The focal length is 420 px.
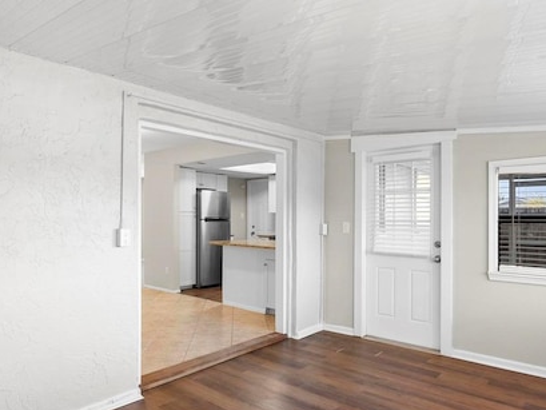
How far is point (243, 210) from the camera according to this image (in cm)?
957

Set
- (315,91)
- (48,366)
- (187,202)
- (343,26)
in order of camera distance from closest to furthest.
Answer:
(343,26) → (48,366) → (315,91) → (187,202)

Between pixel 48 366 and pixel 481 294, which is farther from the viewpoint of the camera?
pixel 481 294

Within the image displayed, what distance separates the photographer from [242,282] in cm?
591

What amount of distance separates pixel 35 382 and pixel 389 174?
3783 mm

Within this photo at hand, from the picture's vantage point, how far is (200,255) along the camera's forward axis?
7.65 meters

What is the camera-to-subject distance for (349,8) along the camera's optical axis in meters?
1.88

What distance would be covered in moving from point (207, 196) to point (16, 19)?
5.82 metres

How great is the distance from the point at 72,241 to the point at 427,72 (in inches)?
96.7

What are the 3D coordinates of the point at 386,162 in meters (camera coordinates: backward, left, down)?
(-4.66, -1.22, -0.45)

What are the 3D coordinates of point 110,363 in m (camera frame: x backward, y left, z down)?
(-2.80, 1.13, 1.11)

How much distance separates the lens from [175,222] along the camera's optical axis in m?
7.14

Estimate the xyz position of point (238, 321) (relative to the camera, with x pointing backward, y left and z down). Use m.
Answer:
(-5.17, 0.44, 1.47)

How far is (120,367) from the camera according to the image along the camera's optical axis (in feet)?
9.38

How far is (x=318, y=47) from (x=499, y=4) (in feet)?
2.75

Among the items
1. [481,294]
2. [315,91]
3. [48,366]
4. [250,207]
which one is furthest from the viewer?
[250,207]

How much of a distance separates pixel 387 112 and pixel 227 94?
142 centimetres

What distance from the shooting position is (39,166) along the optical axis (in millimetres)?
2480

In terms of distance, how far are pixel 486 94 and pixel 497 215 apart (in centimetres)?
141

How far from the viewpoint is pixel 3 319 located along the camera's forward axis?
2.29 m

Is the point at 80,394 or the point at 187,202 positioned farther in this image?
the point at 187,202

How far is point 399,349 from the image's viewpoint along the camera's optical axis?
4279 millimetres
